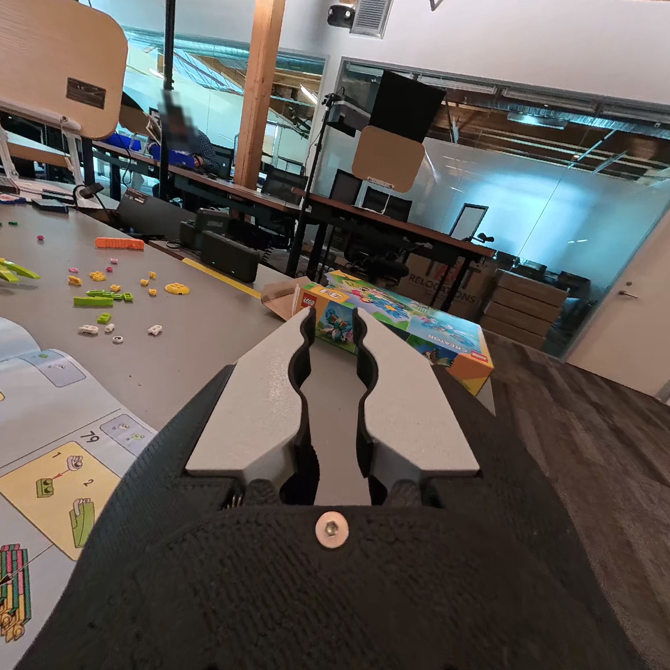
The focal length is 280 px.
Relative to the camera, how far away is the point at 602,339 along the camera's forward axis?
310.5cm

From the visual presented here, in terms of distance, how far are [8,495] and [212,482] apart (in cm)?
16.2

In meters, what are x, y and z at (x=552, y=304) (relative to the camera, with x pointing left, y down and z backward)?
(-2.491, -0.349, -3.213)

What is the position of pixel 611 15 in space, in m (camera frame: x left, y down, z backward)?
(-2.394, -2.766, -2.431)

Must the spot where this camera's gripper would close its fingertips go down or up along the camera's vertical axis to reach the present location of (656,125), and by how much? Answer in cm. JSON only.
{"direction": "up", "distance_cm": 189.6}

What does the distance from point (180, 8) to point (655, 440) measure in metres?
7.55

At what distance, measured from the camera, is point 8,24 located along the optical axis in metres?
0.54

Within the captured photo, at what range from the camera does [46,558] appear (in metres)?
0.12

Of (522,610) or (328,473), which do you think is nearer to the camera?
(522,610)

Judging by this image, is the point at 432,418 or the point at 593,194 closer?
the point at 432,418

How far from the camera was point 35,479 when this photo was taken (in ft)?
0.49

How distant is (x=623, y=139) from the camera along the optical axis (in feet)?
8.80

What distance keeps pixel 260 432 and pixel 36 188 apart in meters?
0.93

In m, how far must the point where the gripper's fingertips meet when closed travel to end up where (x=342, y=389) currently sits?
0.17

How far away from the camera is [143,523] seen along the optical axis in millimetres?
55

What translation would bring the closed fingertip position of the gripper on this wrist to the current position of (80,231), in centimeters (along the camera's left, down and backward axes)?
(45.7, -17.3, -35.3)

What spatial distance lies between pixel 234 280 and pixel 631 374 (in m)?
4.30

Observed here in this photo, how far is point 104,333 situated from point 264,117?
3269mm

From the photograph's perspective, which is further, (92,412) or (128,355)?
(128,355)

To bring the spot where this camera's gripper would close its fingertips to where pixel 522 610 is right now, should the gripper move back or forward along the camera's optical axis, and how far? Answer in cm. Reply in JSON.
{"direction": "back", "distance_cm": 11.2}

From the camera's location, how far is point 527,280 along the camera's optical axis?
128.32 inches

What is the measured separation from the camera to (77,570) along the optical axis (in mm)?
49

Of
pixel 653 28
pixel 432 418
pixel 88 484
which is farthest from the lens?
pixel 653 28

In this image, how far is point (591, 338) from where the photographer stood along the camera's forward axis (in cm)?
314.5

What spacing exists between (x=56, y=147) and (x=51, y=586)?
357.8cm

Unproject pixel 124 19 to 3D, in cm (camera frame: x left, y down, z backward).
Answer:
(339.5, -509.1, -453.9)

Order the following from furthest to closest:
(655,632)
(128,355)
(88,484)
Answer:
(655,632) → (128,355) → (88,484)
